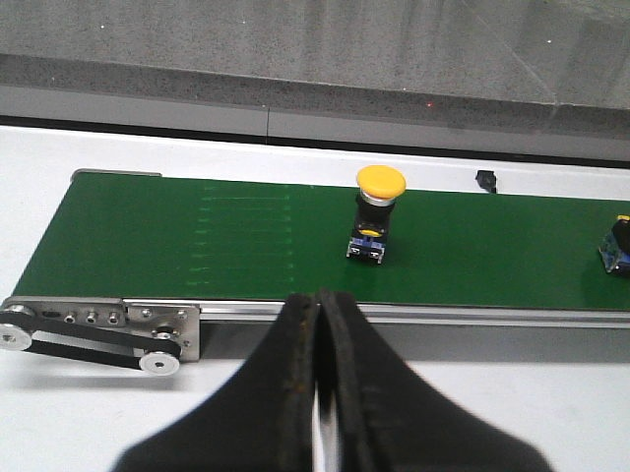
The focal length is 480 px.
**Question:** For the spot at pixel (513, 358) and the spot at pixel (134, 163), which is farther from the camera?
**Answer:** The spot at pixel (134, 163)

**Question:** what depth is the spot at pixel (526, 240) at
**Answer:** 17.4 in

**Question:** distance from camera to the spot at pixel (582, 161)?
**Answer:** 27.6 in

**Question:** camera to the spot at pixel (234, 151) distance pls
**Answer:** 24.7 in

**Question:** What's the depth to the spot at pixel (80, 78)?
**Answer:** 23.0 in

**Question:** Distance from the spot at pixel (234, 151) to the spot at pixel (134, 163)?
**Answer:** 4.8 in

